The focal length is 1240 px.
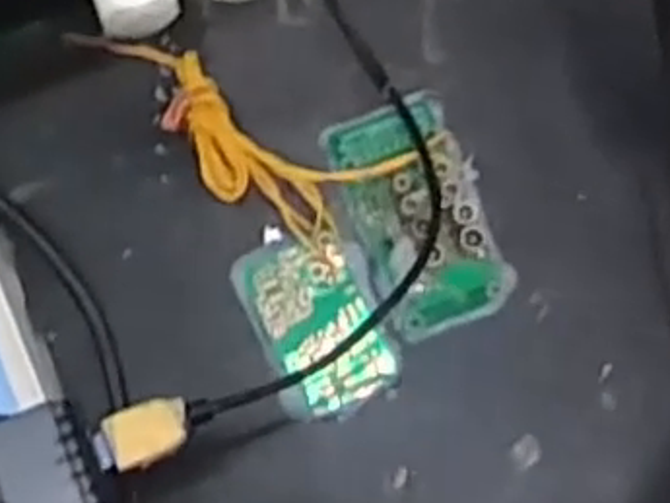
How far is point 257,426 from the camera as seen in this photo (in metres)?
0.443

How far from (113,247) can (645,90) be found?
0.203 m

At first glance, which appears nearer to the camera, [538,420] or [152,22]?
[152,22]

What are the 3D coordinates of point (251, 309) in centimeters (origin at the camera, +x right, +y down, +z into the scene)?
(-3.0, 2.1, 45.0)

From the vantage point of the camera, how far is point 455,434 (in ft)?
1.452

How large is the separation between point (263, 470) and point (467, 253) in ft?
0.352

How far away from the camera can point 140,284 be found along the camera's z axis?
0.453 meters

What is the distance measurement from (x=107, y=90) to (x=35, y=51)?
3.0cm

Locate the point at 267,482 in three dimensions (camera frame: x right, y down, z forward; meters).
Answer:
(-0.024, 0.083, 0.439)

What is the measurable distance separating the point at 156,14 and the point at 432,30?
0.558ft

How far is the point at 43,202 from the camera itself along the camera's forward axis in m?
0.456

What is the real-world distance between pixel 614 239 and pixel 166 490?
0.614 feet

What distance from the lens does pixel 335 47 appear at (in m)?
0.474

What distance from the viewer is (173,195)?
0.462 metres

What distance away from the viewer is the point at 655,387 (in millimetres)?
448

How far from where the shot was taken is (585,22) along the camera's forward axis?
1.533 ft

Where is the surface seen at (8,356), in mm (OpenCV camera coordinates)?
(-109, 35, 413)

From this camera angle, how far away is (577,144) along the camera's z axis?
0.464 metres

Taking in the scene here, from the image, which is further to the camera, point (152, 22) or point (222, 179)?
point (222, 179)

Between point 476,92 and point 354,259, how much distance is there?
0.255ft

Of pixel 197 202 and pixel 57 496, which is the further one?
pixel 197 202
